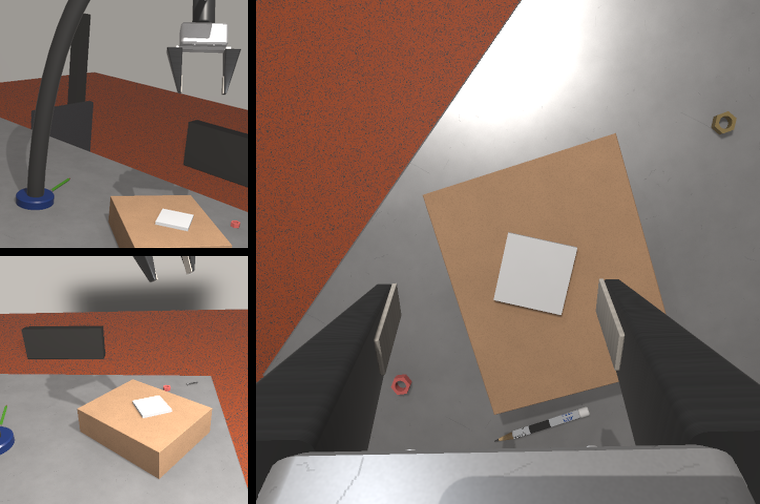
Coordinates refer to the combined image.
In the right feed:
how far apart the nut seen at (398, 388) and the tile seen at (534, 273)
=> 8.7 inches.
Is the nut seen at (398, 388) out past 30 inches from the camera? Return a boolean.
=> False
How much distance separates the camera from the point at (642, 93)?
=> 19.1 inches.
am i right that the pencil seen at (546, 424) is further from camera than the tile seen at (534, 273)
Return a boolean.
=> True
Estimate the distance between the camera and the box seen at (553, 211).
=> 17.4 inches.
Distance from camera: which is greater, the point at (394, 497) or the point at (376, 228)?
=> The point at (376, 228).
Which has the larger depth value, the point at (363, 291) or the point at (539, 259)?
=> The point at (363, 291).
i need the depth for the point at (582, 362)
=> 18.1 inches.
